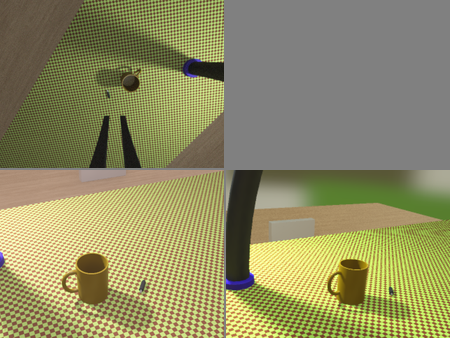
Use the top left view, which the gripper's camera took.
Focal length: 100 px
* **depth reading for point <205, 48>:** 0.478 m
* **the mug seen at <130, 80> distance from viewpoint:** 0.519 m
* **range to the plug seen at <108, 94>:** 0.529 m
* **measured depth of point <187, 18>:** 0.452 m
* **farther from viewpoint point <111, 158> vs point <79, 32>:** point <111, 158>
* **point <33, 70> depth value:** 1.260 m
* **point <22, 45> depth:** 1.198 m
